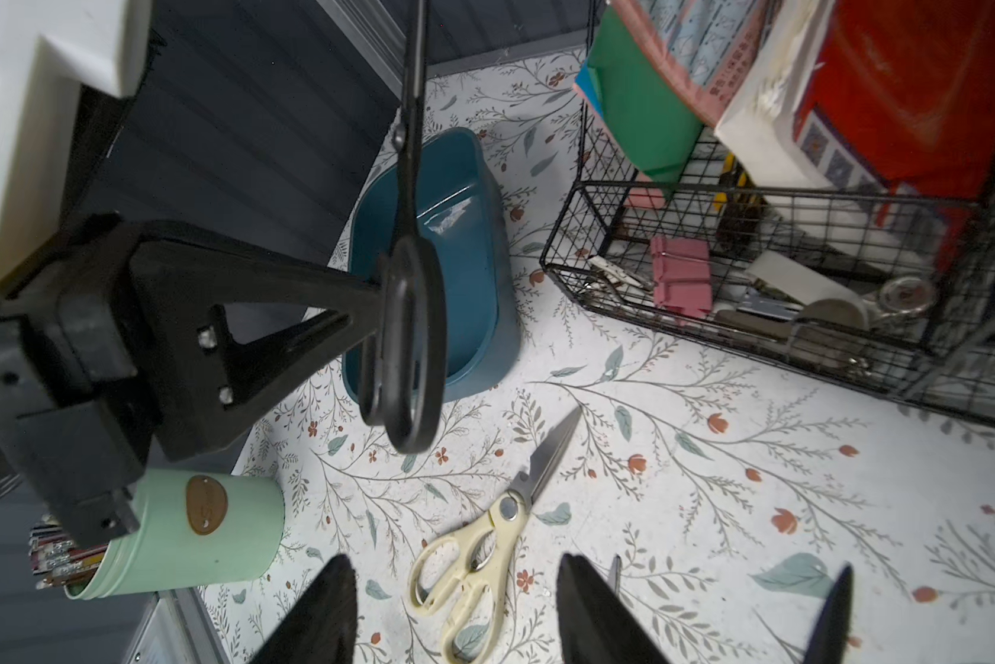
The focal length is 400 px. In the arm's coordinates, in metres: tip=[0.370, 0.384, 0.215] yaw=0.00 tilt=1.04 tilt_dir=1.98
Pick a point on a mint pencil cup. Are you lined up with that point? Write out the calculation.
Mint pencil cup: pixel (189, 523)
Spot straight below the gripper: (647, 562)
Gap right in the image ≈ -0.374 m
Gap up in the image ≈ 0.025 m
Image right, in the arm's axes = (cos(yaw), sin(yaw)) = (cos(0.00), sin(0.00)) = (1.000, 0.000)
Image up, in the arm's axes = (-sin(yaw), cos(yaw)) = (0.000, 1.000)
Move = gap right * image right + gap up * image up = -0.374 * (1.000, 0.000) + 0.025 * (0.000, 1.000) = (-0.374, 0.025) m
Target = tip + move = (0.370, 0.384) + (-0.374, 0.025) = (-0.004, 0.409) m
Length of the move = sqrt((-0.374)^2 + 0.025^2) = 0.375 m
Lined up (within 0.02 m)? 0.375 >= 0.02, so no
